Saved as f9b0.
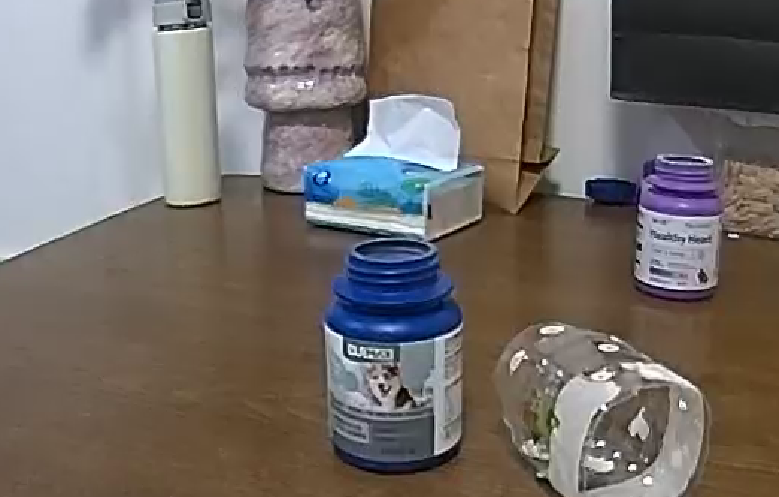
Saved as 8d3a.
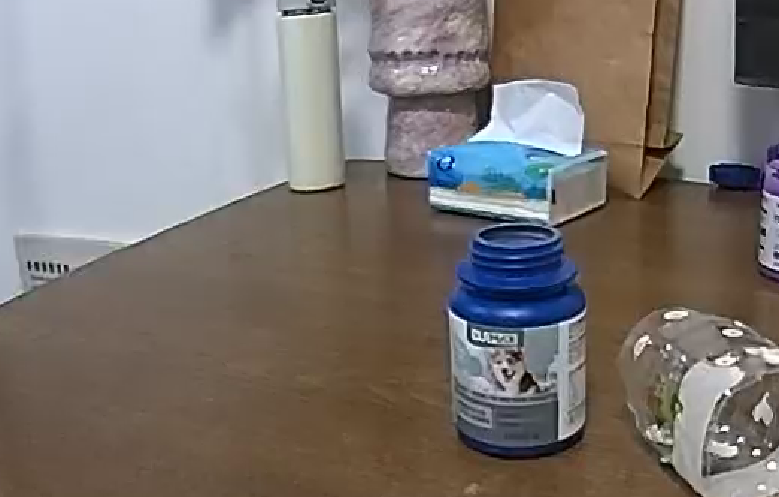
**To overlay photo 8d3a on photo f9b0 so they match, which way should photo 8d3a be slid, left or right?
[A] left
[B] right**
A

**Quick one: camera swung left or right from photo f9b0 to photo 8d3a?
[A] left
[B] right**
A

